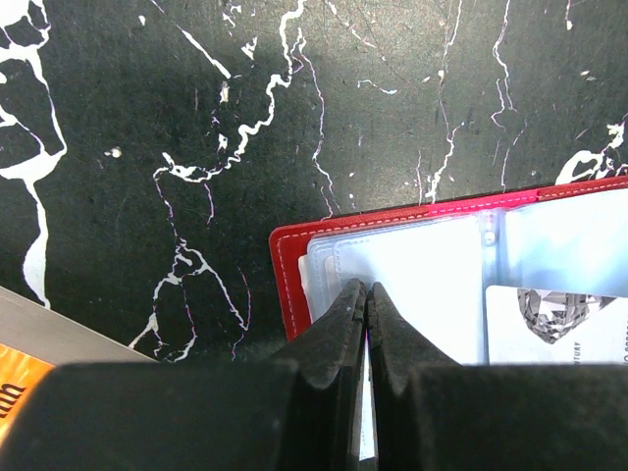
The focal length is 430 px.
**Are your fingers closer to the pale credit card at [548, 326] or the orange booklet at [1, 372]? Answer in a sentence.**
Measured against the pale credit card at [548, 326] and the orange booklet at [1, 372], the gripper tips sit closer to the pale credit card.

